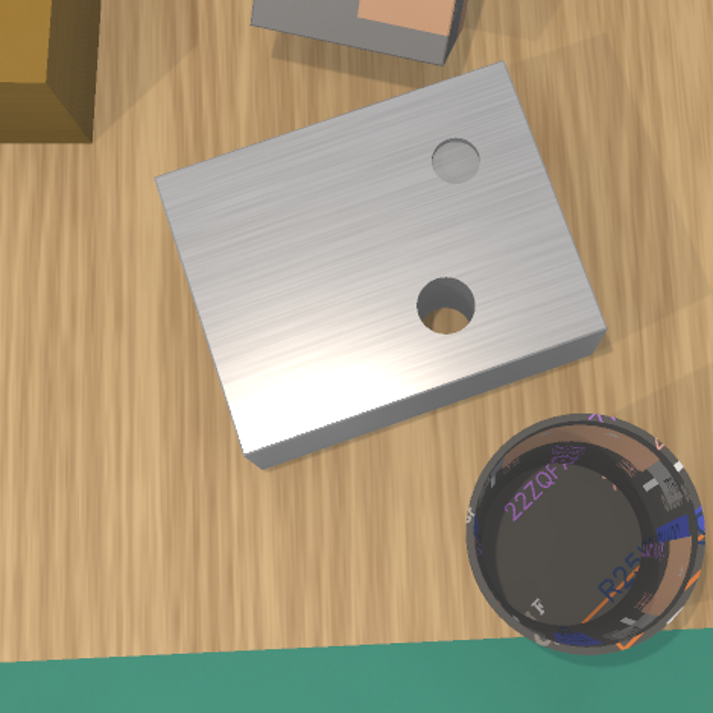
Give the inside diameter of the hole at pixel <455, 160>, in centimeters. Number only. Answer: 1.3
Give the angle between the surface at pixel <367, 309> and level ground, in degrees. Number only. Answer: 0
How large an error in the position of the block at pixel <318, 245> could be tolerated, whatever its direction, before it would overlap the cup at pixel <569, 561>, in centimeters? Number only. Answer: 2.0
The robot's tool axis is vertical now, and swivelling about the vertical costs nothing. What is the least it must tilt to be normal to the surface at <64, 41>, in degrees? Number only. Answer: 90
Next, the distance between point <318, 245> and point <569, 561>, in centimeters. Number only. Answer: 11.3
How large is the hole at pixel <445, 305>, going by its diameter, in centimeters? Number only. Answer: 1.6
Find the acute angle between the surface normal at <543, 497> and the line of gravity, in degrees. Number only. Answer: 0
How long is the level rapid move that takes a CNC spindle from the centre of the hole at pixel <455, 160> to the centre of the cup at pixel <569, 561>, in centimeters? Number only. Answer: 10.5
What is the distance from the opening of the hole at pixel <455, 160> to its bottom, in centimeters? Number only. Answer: 0.3
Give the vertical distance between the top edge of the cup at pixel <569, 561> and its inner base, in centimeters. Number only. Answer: 6.5
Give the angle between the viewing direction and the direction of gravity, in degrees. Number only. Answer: 11
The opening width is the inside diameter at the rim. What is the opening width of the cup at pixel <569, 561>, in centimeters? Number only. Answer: 5.3
